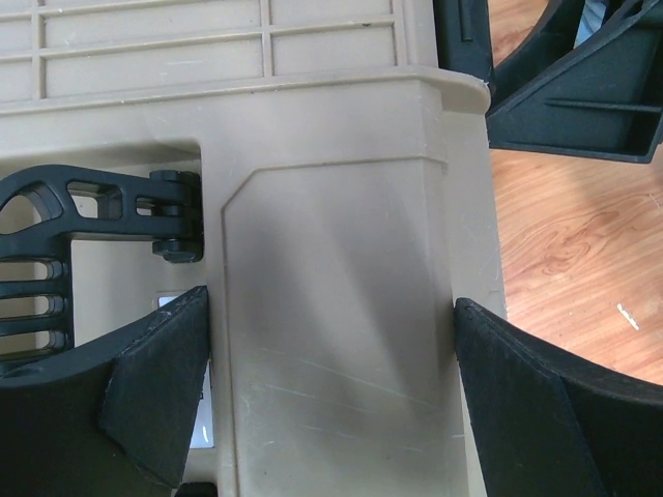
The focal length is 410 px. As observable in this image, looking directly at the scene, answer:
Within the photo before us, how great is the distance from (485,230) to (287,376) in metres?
0.089

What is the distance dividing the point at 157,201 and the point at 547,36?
240 millimetres

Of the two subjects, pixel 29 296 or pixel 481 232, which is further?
pixel 481 232

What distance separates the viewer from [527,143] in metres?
0.188

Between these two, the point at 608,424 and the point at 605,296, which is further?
the point at 605,296

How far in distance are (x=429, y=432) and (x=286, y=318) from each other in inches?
2.24

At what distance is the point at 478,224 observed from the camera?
152mm

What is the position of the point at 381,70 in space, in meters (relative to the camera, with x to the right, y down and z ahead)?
(0.014, -0.058, 0.130)

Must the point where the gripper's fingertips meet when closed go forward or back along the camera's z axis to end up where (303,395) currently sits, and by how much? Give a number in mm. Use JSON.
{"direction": "back", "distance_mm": 22}

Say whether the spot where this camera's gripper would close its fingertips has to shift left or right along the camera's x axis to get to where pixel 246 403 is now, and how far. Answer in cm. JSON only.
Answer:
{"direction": "left", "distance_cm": 2.8}

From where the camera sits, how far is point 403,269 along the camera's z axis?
131mm

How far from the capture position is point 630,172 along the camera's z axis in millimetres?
343

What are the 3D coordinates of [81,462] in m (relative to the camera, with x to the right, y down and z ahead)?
(-0.045, 0.037, 0.070)

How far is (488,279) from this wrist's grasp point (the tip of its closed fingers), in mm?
58

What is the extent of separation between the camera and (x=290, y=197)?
0.131m

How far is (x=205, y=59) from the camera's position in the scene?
0.450 ft

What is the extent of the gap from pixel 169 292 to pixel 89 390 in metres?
0.086

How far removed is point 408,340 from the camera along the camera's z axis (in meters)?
0.128

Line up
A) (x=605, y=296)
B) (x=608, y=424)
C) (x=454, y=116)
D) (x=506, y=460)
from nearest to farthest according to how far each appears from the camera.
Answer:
(x=608, y=424) < (x=506, y=460) < (x=454, y=116) < (x=605, y=296)

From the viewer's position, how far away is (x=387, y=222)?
0.132 metres

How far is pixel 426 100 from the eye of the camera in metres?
0.133

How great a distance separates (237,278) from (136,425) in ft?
0.175

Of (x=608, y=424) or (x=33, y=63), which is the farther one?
(x=33, y=63)

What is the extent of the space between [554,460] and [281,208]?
97mm

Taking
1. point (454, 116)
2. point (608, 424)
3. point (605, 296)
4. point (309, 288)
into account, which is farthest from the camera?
point (605, 296)

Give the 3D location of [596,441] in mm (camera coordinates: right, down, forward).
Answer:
(41, 30, 63)

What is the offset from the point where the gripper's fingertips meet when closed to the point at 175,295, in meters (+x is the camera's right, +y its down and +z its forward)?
(-0.061, -0.002, 0.004)
